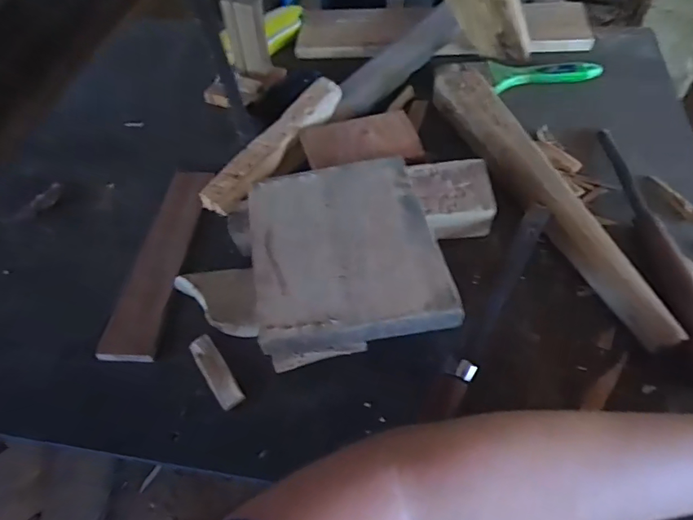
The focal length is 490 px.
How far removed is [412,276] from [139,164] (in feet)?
1.255

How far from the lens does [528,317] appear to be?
41.1cm

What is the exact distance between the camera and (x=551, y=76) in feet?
1.934

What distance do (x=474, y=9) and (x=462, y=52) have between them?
0.502ft

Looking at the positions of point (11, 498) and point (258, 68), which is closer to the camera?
point (258, 68)

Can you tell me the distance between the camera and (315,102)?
52.9 cm

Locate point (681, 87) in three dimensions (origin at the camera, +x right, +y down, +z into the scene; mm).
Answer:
(738, -380, 1087)

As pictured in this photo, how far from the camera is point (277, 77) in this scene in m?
0.579

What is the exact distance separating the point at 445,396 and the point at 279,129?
0.308 metres

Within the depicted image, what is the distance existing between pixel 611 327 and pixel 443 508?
0.228 m

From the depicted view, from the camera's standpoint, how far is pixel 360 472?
10.52 inches

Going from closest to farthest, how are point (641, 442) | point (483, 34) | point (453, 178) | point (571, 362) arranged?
point (641, 442)
point (571, 362)
point (453, 178)
point (483, 34)

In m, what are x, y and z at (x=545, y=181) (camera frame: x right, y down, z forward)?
(0.181, -0.072, 0.449)

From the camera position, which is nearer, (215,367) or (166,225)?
(215,367)

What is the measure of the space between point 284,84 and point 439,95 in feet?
0.583

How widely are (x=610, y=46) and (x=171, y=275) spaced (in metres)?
0.621

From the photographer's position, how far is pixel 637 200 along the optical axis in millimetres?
462

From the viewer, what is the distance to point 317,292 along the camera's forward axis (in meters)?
0.358

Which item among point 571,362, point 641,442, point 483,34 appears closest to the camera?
point 641,442

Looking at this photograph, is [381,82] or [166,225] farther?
[381,82]

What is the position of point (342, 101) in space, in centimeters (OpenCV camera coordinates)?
(-0.5, -17.4, 53.9)

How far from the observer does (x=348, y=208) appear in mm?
409

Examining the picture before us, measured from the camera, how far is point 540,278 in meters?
0.426
